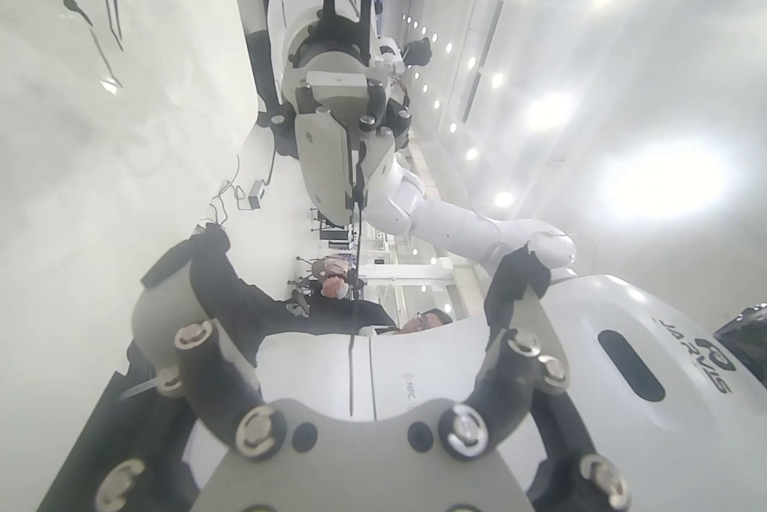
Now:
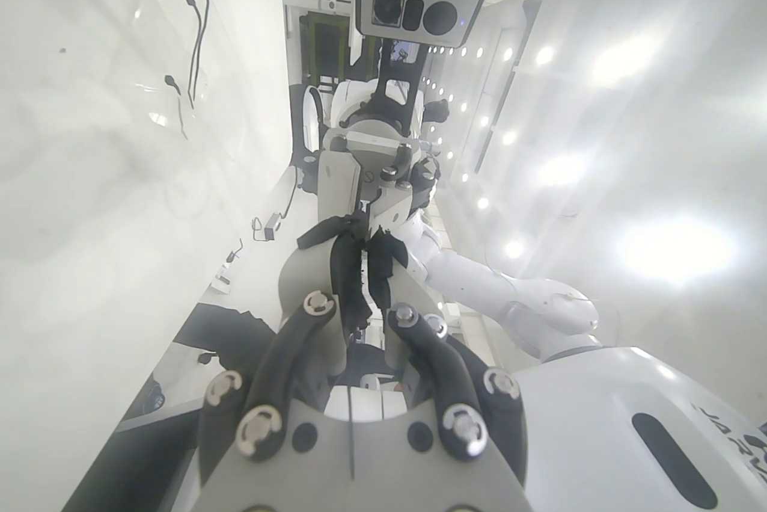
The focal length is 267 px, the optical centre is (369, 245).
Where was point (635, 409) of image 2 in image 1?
[602, 327]
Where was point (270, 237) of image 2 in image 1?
[256, 205]
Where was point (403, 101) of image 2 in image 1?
[356, 18]
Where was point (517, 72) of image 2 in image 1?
[505, 2]
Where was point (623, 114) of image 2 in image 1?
[616, 43]
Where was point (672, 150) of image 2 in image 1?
[665, 81]
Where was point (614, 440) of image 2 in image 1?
[580, 355]
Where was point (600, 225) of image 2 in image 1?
[588, 167]
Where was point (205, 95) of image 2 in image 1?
[134, 32]
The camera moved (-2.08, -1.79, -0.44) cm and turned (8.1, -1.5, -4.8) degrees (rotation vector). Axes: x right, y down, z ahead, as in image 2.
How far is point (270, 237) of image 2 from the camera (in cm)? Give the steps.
Match in image 1: (256, 205)
Lens distortion: small
Without the rotation = (256, 205) rotated by (-8.1, 1.5, 4.8) degrees = (268, 234)
Shift in y = 234 - 237 = -3 px, too small to triangulate
Depth: about 234.0 cm
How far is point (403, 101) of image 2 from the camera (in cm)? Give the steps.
Match in image 1: (356, 18)
Lens distortion: small
Without the rotation = (356, 18) rotated by (-8.1, 1.5, 4.8) degrees = (380, 76)
Shift in y = 76 - 101 = -25 px
Pixels from centre = 76 - 245 = -169 px
Depth = (focal length * move down - pixels from centre * move ahead) / shift = (267 * (-1.79) - (-169) * (-0.44)) / (-25) = (-477.93 - 74.36) / (-25) = -552.29 / (-25) = 22.1 cm
